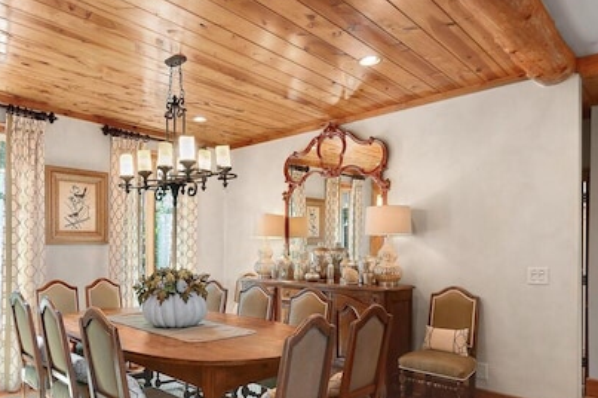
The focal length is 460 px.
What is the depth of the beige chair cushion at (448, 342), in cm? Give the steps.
Endpoints: (423, 339), (468, 343)
Physical span ≈ 35.7 cm
Apparent span = √((468 − 423)² + (343 − 339)²) = 45 px
Depth = focal length × physical span ÷ apparent span = 460 × 35.7 ÷ 45 = 364.9 cm
